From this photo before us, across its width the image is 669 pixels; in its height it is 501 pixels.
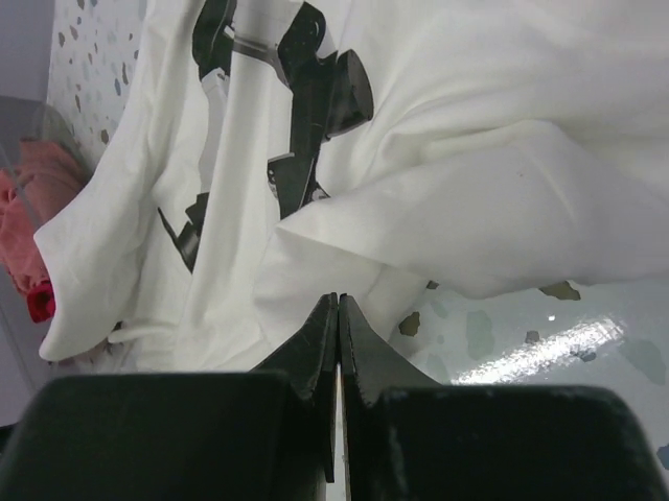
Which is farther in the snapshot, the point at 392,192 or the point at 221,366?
the point at 221,366

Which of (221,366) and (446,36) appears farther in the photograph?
(221,366)

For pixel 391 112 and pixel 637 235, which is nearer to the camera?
pixel 637 235

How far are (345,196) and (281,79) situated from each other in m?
0.113

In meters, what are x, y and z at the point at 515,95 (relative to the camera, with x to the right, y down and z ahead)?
(0.070, -0.065, 0.165)

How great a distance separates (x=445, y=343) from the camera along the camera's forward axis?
0.218 m

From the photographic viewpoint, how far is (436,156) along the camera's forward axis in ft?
0.632

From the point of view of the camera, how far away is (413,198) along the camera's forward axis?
0.164 meters

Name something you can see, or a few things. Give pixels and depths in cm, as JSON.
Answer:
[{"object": "shirt", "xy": [470, 157], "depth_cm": 15.8}]

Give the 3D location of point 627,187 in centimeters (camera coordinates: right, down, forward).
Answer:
(10.1, -2.5, 14.4)

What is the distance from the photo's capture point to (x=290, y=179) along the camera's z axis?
26.0cm

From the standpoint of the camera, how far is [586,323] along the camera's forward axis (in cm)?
17.0

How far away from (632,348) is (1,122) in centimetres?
64.4

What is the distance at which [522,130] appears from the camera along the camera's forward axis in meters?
0.159

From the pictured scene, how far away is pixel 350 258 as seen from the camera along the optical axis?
19.5 cm

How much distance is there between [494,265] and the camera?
15.6cm

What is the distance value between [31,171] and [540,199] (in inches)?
21.35

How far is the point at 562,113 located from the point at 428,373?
147mm
